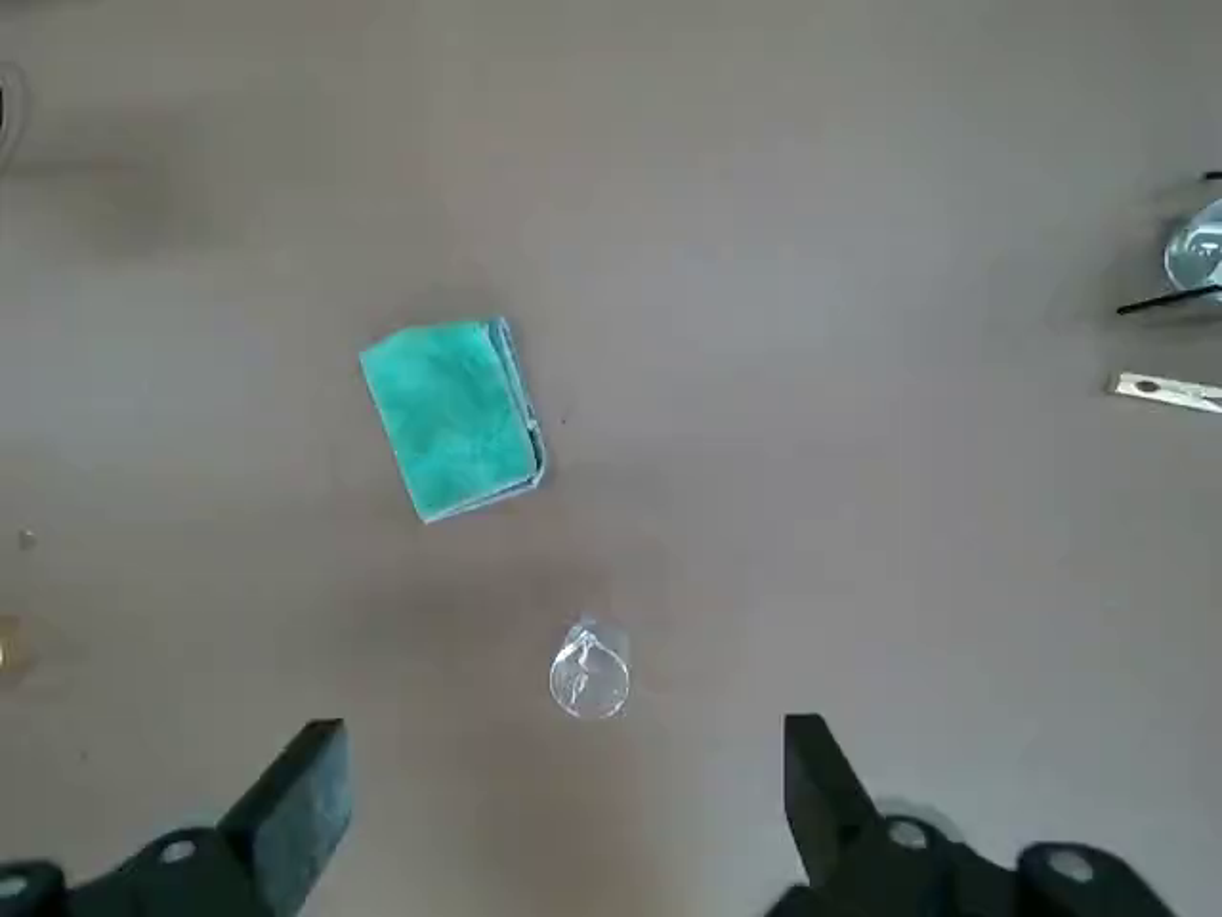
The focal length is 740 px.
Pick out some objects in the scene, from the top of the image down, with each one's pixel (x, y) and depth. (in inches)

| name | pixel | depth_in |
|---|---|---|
| teal folded cloth | [453, 404] | 23.0 |
| clear glass object | [590, 669] | 24.4 |

